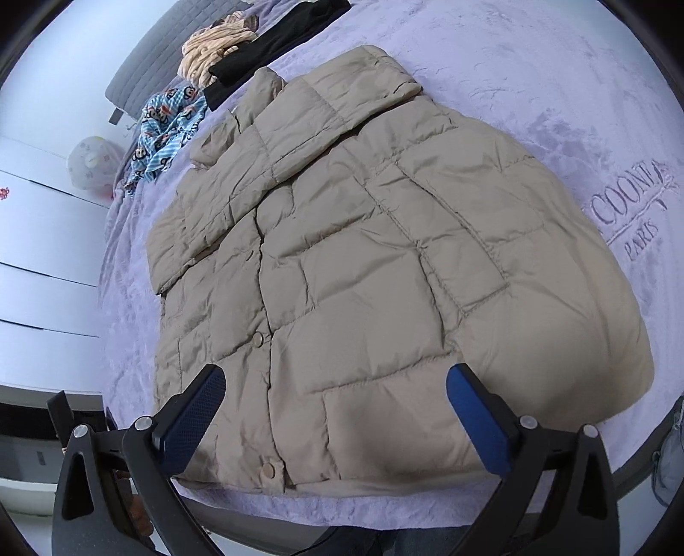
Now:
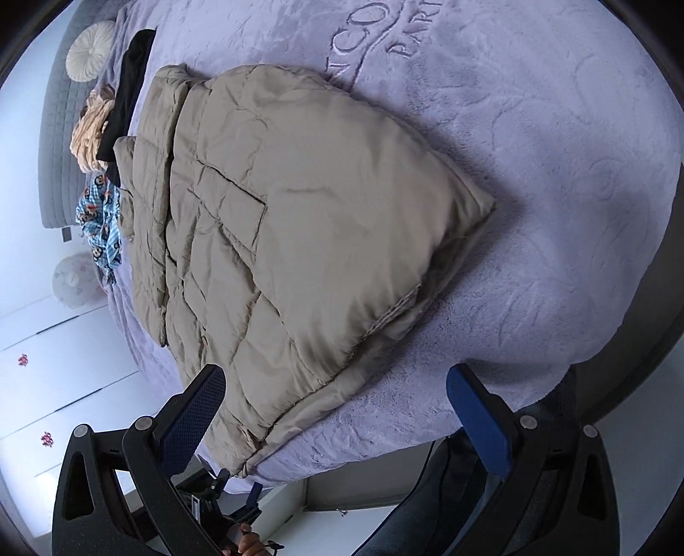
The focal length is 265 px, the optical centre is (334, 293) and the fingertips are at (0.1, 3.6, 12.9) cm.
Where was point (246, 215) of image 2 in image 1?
[476, 275]
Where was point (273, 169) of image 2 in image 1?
[537, 263]
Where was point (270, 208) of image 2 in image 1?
[516, 292]
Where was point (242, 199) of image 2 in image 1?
[480, 257]
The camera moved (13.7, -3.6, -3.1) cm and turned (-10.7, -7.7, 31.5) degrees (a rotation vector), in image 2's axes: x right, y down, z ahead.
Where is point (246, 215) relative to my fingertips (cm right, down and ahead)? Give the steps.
Same point in image 1: (476, 275)
Lens distortion: too large to triangulate
Depth ≈ 15.6 cm
Right of the camera ≈ -5.6 cm
Down from the camera ≈ -4.9 cm
From the fingertips = (right, down, depth) - fingertips = (-5.6, -4.9, 15.6) - (0.1, 3.6, 12.9) = (-5.7, -8.5, 2.7) cm
Would the fingertips close on that exact spot? no
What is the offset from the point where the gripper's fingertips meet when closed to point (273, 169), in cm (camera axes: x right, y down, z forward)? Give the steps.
Same point in image 1: (537, 263)
Lens distortion: too large to triangulate
Depth ≈ 12.5 cm
Right of the camera ≈ -3.2 cm
Down from the camera ≈ -6.5 cm
From the fingertips = (right, down, depth) - fingertips = (-3.2, -6.5, 12.5) - (0.1, 3.6, 12.9) = (-3.3, -10.1, -0.4) cm
Would the fingertips close on that exact spot? no
